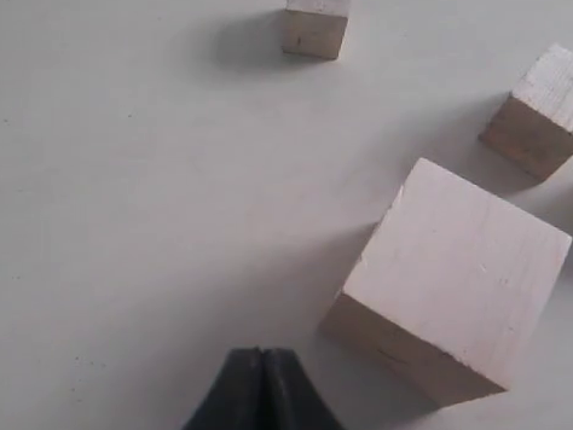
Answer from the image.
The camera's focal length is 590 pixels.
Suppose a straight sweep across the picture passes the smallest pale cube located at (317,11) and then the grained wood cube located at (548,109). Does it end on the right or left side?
Right.
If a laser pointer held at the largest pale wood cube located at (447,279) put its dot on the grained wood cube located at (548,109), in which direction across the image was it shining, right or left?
Right.
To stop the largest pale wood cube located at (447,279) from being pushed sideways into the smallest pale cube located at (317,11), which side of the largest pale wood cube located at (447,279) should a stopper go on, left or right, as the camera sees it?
Left.
